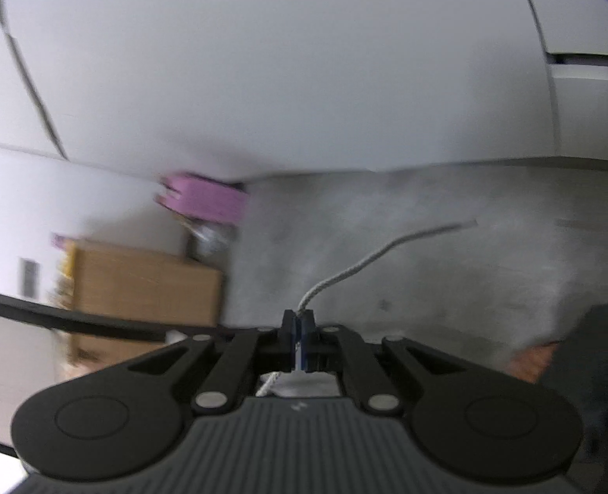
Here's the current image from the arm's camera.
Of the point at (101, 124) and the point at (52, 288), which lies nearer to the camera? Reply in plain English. Depth-wise, of the point at (101, 124) and the point at (52, 288), the nearer is the point at (101, 124).
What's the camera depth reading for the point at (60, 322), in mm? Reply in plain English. The point at (60, 322) appears at a camera distance of 291 mm.
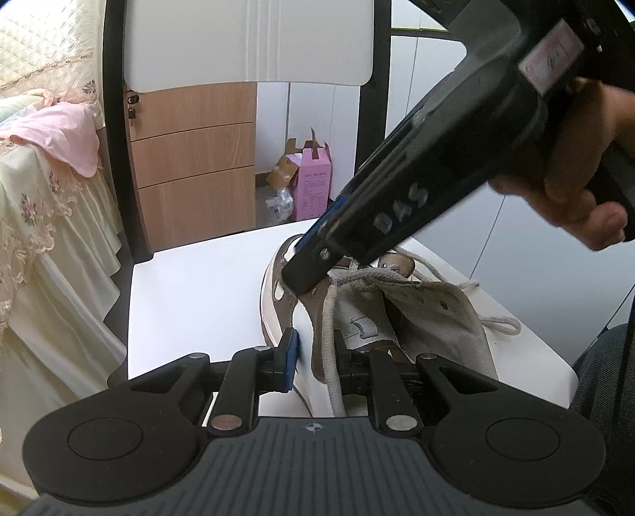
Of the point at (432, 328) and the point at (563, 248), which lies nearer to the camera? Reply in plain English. Depth-wise, of the point at (432, 328) and the point at (563, 248), the nearer is the point at (432, 328).
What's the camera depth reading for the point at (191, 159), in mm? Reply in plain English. The point at (191, 159) appears at a camera distance of 780 mm.
